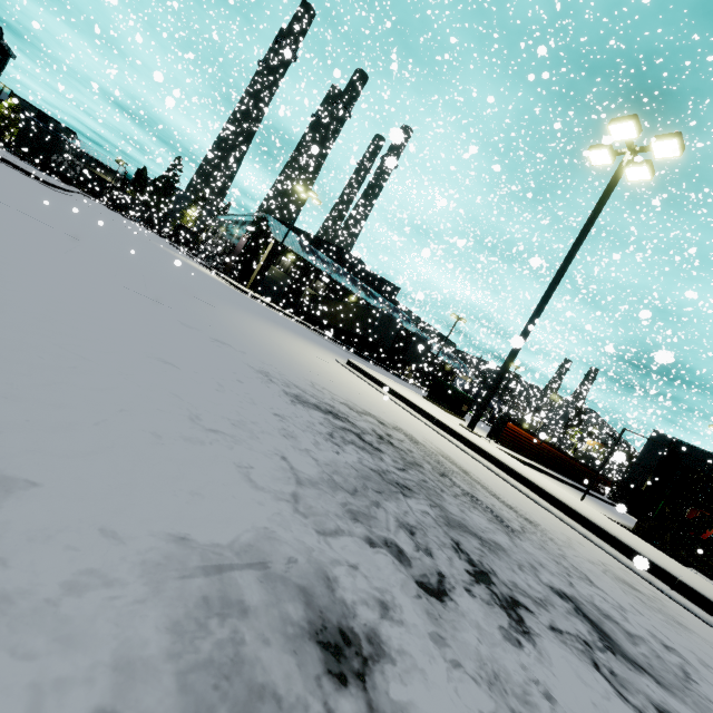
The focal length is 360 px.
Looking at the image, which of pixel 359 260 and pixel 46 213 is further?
pixel 359 260

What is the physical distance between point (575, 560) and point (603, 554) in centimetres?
196

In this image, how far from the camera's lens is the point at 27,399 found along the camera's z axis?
149 centimetres

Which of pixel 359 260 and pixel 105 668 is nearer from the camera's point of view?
pixel 105 668

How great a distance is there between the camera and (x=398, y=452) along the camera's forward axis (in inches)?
166

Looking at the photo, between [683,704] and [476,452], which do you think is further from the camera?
[476,452]

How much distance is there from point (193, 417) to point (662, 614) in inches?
198

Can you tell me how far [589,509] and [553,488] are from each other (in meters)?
0.85

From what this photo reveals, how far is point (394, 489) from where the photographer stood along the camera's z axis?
2.91m

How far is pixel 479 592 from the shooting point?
6.64 feet

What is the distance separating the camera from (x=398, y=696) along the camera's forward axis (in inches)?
43.1

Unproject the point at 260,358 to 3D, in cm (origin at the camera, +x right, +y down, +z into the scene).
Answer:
(-141, 2, 523)

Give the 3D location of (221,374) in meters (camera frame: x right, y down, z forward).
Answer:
(-1.28, 0.17, 3.37)

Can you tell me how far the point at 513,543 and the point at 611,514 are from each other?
489 inches

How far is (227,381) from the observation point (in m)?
3.26

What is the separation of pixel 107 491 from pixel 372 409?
5.31 meters

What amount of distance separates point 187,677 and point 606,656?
2.50m

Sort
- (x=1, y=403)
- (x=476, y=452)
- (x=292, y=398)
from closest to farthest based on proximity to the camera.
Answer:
(x=1, y=403)
(x=292, y=398)
(x=476, y=452)

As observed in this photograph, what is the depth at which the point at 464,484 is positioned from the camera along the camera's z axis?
4570 mm

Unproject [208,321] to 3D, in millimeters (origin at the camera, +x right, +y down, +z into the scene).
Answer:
(-2449, -582, 5914)

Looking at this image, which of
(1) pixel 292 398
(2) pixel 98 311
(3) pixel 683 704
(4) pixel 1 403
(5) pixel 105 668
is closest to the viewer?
(5) pixel 105 668

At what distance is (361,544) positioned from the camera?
184 cm

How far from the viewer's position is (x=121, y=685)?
2.50ft
